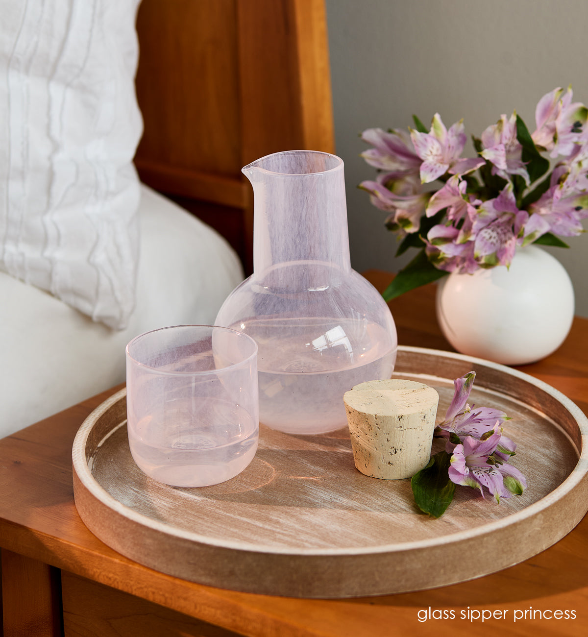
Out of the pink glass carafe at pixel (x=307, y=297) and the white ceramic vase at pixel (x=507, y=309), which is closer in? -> the pink glass carafe
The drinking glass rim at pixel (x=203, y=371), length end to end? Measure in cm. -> 7.8 cm
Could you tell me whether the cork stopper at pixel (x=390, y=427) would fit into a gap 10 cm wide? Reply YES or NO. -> YES
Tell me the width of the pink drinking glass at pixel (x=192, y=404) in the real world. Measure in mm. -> 78 mm
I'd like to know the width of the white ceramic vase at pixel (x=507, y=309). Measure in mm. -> 108 mm
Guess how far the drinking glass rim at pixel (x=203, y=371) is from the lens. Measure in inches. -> 25.4 in
